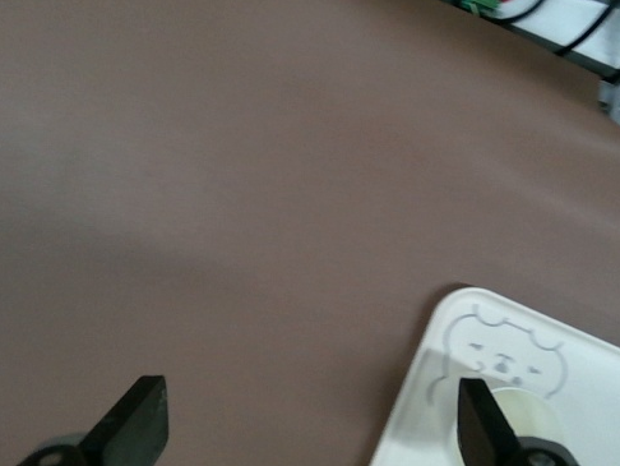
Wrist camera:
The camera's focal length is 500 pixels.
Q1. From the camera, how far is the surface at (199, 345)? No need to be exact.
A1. 39 cm

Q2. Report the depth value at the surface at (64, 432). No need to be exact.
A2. 38 cm

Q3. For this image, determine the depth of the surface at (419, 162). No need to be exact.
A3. 39 cm

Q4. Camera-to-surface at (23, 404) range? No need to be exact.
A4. 38 cm

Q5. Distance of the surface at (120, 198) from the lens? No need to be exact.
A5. 39 cm

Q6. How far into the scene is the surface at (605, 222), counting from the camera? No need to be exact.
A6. 39 cm

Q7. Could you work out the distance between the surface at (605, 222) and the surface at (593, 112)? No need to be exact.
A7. 9 cm

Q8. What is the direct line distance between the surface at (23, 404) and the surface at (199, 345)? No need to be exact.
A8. 14 cm

